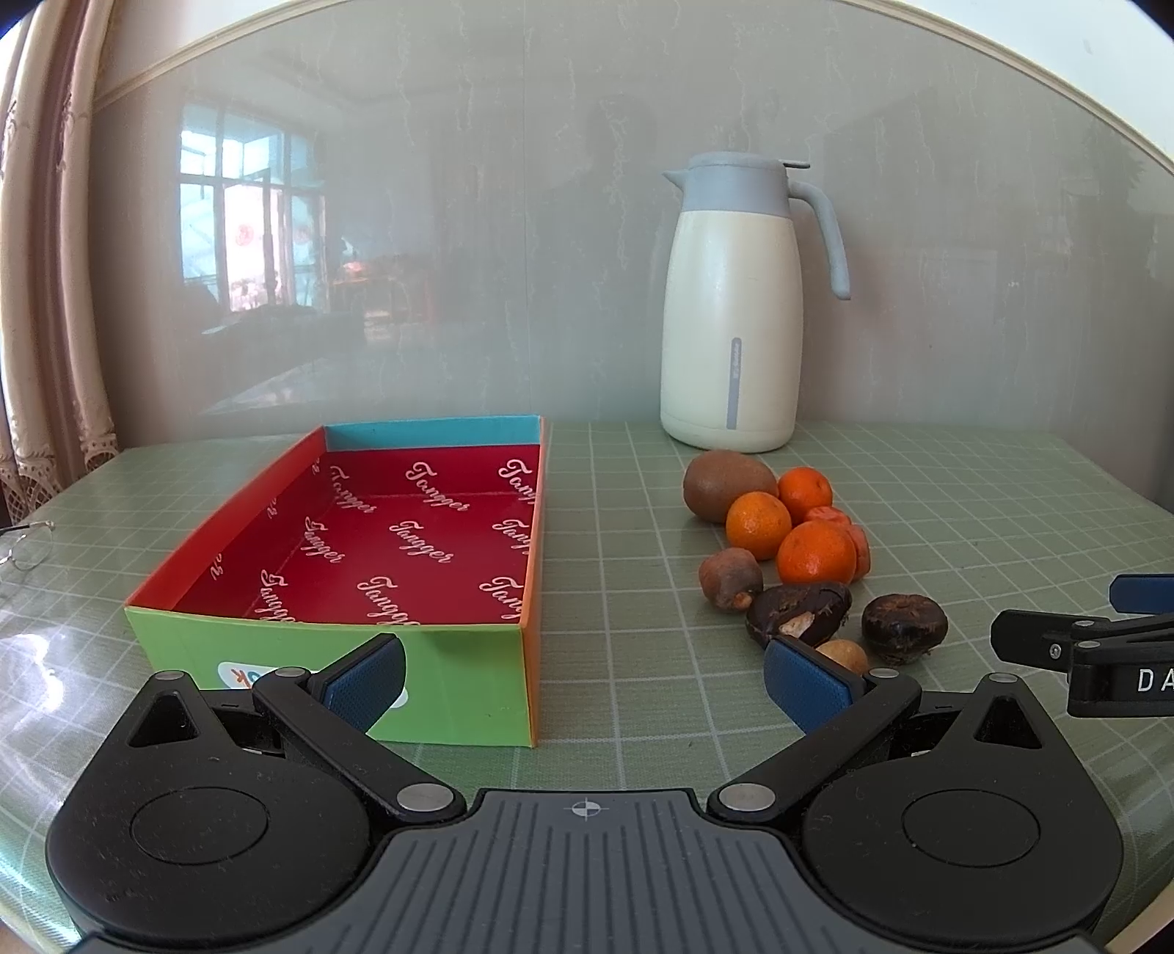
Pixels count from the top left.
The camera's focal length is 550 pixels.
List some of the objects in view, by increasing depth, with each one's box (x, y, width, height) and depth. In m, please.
- dried shiitake mushroom: [861, 594, 87, 72], 0.204 m
- dried shiitake mushroom: [746, 582, 105, 67], 0.209 m
- dried shiitake mushroom: [699, 547, 64, 65], 0.249 m
- brown kiwi: [683, 450, 95, 75], 0.325 m
- open cardboard box: [125, 416, 423, 330], 0.333 m
- white thermos jug: [660, 152, 190, 301], 0.421 m

